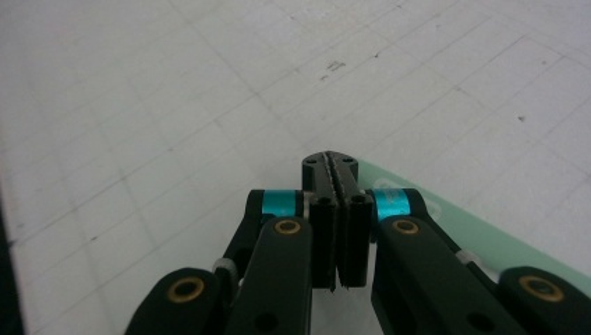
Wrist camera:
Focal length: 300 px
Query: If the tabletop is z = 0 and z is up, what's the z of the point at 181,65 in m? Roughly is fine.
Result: Roughly 0.00 meters.
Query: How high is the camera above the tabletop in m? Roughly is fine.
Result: Roughly 0.11 meters.
